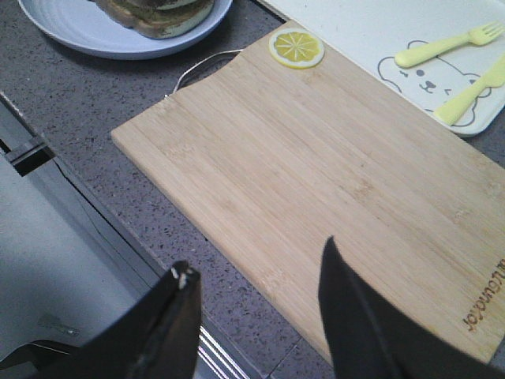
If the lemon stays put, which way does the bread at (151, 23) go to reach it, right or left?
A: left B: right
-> B: right
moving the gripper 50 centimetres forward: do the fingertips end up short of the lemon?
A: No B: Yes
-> A: No
